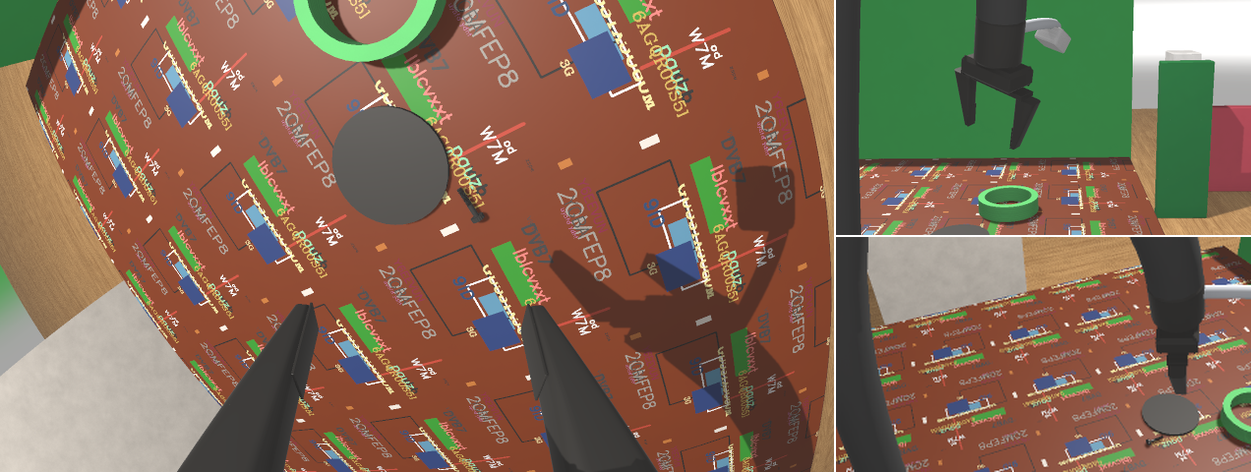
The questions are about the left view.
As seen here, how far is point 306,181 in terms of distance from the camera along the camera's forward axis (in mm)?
318

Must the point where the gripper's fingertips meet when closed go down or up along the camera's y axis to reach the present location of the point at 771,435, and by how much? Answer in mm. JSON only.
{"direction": "down", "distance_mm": 183}

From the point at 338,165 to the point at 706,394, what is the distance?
376 mm

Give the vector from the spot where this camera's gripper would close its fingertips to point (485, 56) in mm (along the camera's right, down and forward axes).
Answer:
(42, -139, 103)

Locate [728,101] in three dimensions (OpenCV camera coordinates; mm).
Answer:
(197, -85, 202)

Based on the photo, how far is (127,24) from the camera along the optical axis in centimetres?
30.2

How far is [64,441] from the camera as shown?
78.5 centimetres

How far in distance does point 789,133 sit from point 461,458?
1.429 ft

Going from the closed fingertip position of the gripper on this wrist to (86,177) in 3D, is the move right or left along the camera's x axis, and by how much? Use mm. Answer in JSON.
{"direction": "left", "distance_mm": 428}

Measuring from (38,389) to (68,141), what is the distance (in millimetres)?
927

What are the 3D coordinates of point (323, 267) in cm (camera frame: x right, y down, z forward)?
(-8.1, 2.8, 35.2)

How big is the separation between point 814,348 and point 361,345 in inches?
17.00

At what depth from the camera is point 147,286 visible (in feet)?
1.512

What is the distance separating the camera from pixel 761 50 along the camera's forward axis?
0.180 m

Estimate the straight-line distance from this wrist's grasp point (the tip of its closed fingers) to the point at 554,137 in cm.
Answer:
16.9

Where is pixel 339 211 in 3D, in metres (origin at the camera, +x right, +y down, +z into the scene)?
(-0.061, -0.020, 0.321)

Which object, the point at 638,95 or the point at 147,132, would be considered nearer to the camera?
the point at 638,95

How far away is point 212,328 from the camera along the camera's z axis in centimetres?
44.9

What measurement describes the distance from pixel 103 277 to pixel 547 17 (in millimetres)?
2342

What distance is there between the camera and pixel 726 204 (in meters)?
0.229

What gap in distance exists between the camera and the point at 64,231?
174.5 centimetres

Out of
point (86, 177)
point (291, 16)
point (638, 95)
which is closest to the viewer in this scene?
point (638, 95)

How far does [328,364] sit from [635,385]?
29.7cm

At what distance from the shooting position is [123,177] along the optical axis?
15.37 inches

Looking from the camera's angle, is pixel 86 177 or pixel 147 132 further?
pixel 86 177

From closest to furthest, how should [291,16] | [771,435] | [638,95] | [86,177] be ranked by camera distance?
[638,95] < [291,16] < [771,435] < [86,177]

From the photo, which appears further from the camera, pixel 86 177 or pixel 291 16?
pixel 86 177
